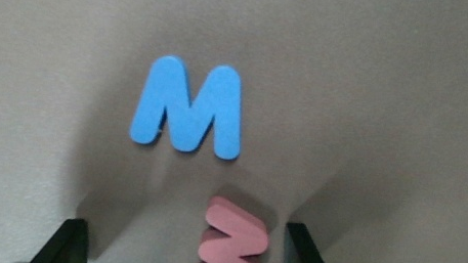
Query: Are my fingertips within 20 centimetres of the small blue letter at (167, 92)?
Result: yes
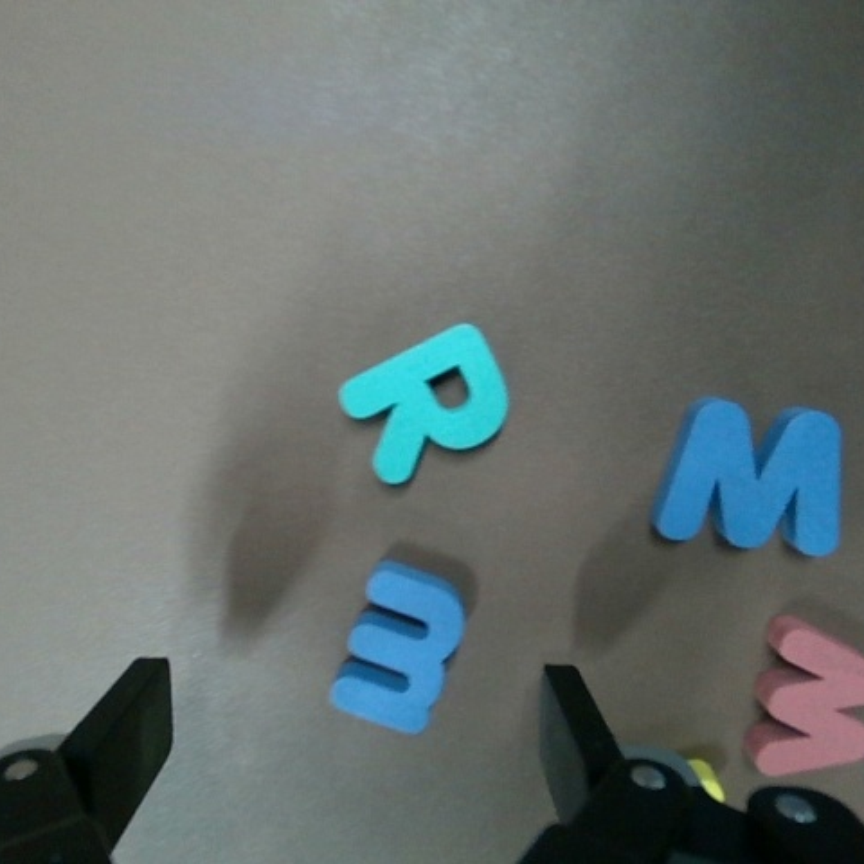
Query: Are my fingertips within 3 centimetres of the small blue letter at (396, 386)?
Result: no
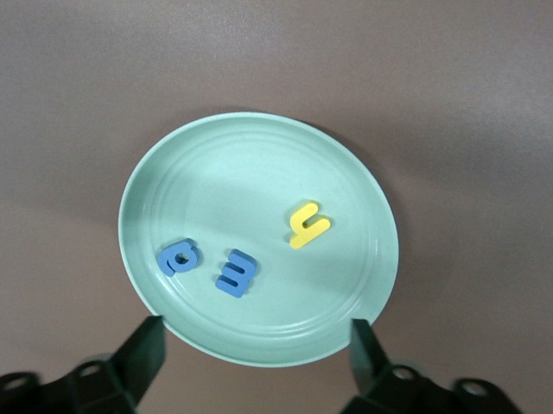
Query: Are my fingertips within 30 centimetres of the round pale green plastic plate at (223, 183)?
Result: yes
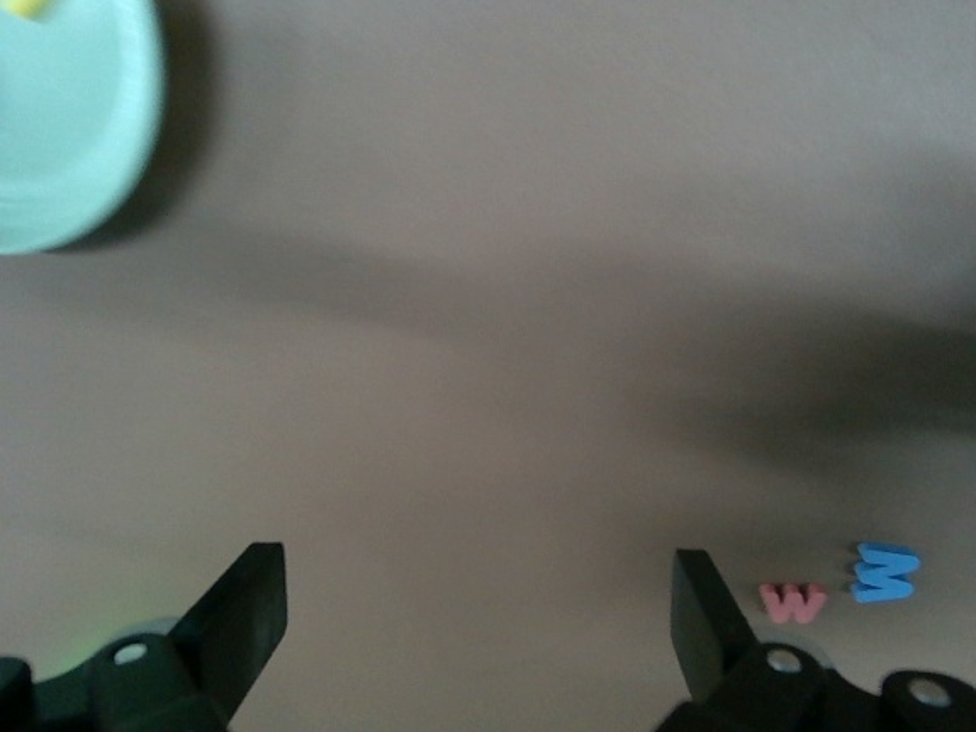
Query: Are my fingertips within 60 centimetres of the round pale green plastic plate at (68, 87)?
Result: yes
